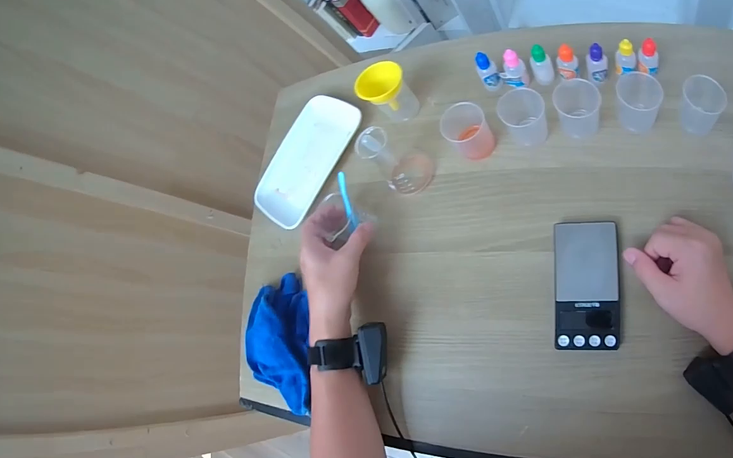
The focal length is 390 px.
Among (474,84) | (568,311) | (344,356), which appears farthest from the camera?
(474,84)

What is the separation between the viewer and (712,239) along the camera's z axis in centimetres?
26.0

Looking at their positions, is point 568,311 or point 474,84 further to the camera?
point 474,84

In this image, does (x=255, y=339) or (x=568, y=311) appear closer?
(x=568, y=311)

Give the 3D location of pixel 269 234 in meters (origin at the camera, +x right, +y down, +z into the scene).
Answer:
(-0.159, 0.005, 0.629)

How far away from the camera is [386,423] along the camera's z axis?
434mm

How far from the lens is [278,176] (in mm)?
653

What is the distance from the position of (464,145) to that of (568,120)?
0.445ft

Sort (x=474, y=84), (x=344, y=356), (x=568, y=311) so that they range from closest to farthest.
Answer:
(x=568, y=311), (x=344, y=356), (x=474, y=84)

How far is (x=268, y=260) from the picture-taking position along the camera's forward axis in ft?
2.065

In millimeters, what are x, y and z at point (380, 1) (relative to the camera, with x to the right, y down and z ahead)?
(9, -890, 1331)

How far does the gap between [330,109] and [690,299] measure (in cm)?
55.6

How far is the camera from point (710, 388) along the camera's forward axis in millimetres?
243

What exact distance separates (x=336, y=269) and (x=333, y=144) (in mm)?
222

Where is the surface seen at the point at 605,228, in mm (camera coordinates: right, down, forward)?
(247, -8, 352)

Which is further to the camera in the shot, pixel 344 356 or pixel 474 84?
pixel 474 84

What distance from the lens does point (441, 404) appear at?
416mm

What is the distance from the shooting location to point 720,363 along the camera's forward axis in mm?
236

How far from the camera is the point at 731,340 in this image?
0.225 metres

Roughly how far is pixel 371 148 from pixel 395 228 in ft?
0.427

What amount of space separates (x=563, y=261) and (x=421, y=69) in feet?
1.162

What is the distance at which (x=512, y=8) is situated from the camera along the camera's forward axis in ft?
4.017

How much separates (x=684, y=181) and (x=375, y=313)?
0.416m
